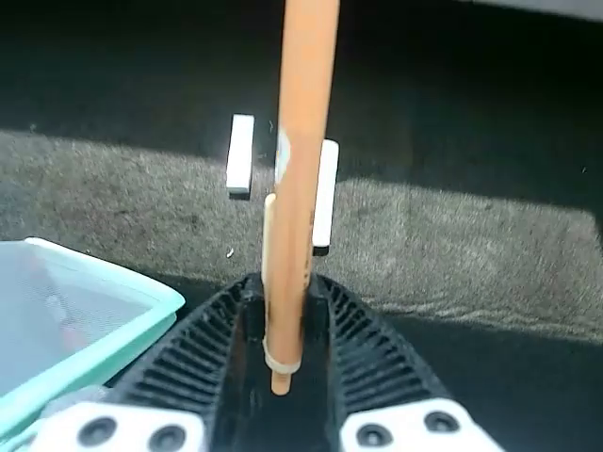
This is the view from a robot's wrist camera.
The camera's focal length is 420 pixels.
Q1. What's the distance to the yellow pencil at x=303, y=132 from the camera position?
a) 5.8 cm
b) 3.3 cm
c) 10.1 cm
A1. c

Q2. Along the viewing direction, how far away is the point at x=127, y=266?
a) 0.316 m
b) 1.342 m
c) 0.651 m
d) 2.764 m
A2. a

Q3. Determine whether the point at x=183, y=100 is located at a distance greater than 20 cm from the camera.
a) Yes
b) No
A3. a

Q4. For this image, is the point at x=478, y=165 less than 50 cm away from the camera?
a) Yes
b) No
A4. a

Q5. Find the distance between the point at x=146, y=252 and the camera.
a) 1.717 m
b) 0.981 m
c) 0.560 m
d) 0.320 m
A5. d

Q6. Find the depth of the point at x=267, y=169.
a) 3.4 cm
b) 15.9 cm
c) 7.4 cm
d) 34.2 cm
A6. d

